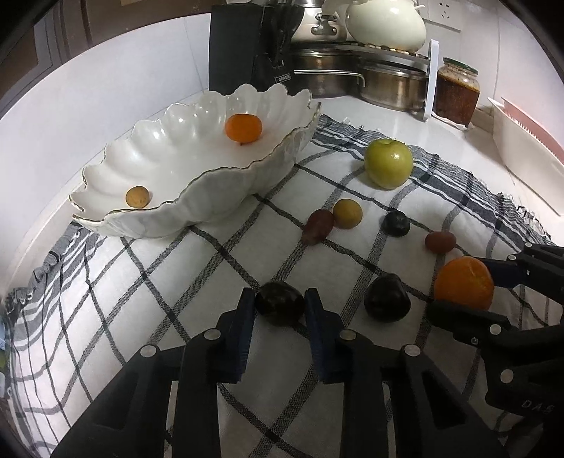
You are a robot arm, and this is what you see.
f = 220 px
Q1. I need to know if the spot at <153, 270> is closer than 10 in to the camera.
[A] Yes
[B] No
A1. A

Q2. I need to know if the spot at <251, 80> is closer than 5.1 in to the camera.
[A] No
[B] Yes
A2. A

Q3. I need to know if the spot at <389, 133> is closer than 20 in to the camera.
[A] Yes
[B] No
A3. A

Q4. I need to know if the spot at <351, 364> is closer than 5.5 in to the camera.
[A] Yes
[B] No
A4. A

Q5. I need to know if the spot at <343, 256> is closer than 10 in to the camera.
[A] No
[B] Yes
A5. B

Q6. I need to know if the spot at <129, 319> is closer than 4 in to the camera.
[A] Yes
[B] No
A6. B

